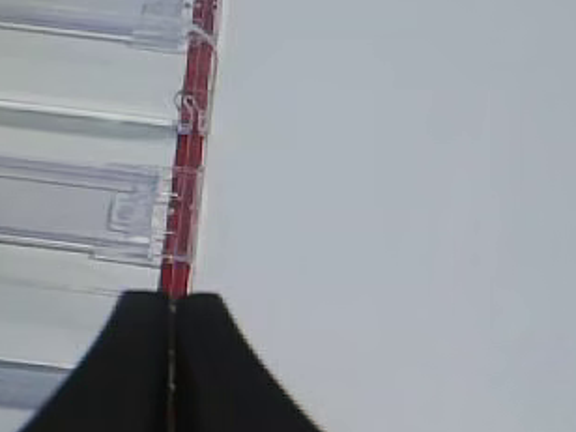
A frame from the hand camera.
Question: If I'm looking through this camera, how far away is the bare white tabletop at (479,107)?
Answer: Relative to the camera, the bare white tabletop at (479,107) sits at a depth of 17.4 in.

Question: Give me the range from the camera to the surface at (294,17).
Answer: The photo places the surface at (294,17) at a depth of 17.9 in.

Question: How far back from the lens is the surface at (479,348)?
Answer: The estimated depth of the surface at (479,348) from the camera is 14.7 in.

Question: Taking 20 in as the threshold, is the surface at (159,262) beyond it from the camera? Return a boolean.
Answer: False

Question: Looking at this photo, is the surface at (569,427) farther from the camera than the surface at (262,92)? Return a boolean.
Answer: False

Question: how about the surface at (356,187), is it farther than 30 in from the camera
Return a boolean.
Answer: False

